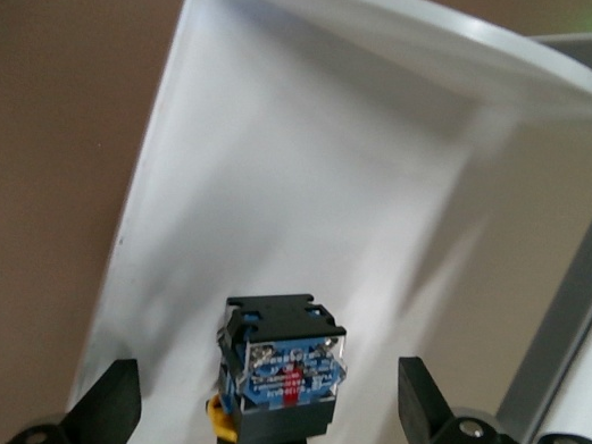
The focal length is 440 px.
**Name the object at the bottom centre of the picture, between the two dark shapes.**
A small black and blue relay-like component

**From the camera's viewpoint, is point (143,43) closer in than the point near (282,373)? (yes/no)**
no

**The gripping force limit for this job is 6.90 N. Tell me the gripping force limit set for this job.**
The gripping force limit is 6.90 N.

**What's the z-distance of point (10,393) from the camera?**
It's roughly 34.8 centimeters from the lens.

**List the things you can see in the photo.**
A white bin holding a small black and blue electrical part with a yellow piece, two black gripper fingers, and a brown surface.

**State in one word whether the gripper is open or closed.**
Open

